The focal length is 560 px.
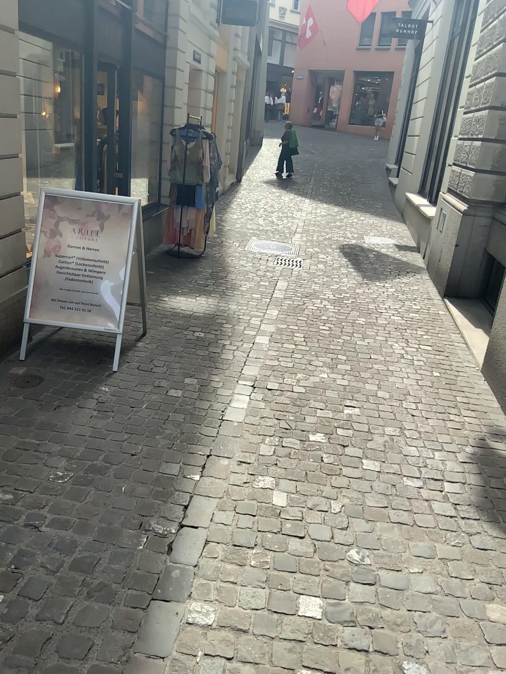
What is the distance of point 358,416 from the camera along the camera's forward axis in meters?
3.43

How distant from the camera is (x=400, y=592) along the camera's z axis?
2066 millimetres

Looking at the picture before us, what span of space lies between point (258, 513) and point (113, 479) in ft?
2.24

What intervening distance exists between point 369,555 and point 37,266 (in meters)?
2.75

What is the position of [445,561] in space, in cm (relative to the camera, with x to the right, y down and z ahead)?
(78, 94, 226)

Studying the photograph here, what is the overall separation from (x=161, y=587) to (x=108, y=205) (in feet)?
8.55

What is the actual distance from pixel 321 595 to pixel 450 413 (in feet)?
6.41

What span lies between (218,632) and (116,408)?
163 centimetres

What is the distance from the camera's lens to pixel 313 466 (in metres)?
2.84

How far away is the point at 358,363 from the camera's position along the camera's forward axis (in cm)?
424

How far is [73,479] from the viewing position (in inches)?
99.3

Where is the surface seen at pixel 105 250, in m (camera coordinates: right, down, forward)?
(-0.99, -0.53, 3.76)

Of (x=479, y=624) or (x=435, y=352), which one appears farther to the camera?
(x=435, y=352)

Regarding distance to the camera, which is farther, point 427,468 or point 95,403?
point 95,403

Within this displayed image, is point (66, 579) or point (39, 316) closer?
point (66, 579)

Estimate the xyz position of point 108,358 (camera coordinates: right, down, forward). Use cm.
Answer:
(-99, 20, 384)

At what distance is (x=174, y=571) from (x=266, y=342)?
8.22ft

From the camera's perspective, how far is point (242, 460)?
112 inches

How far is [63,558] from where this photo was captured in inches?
81.1

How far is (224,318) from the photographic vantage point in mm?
4836

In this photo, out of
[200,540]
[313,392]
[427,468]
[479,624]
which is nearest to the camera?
[479,624]

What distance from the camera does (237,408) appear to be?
3.38 meters

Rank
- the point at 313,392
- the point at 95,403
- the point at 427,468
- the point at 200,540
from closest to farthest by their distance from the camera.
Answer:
the point at 200,540 < the point at 427,468 < the point at 95,403 < the point at 313,392
